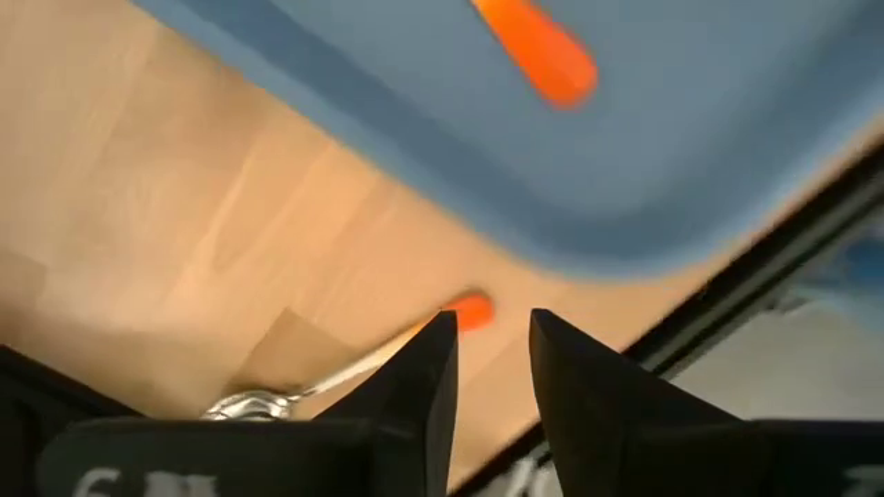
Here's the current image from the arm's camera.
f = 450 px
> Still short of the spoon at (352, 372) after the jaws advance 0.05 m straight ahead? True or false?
True.
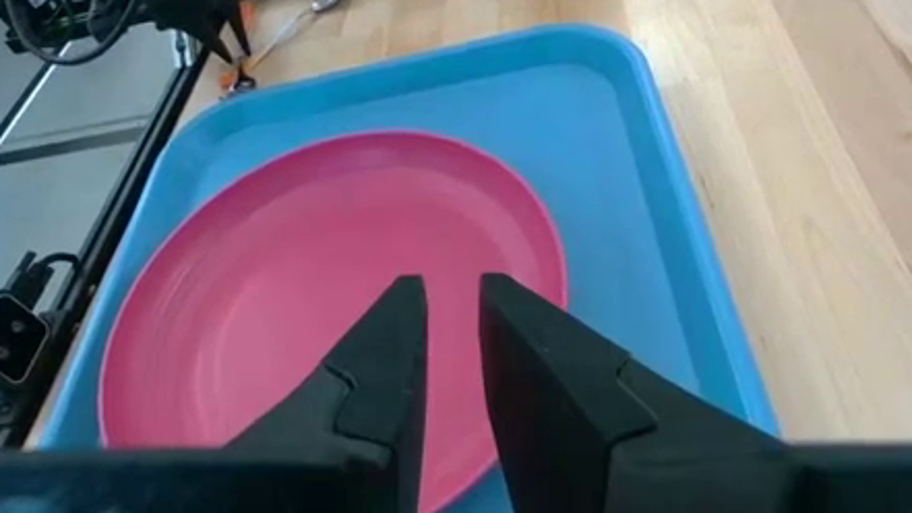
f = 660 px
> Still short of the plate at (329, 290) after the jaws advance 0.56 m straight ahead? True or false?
False.
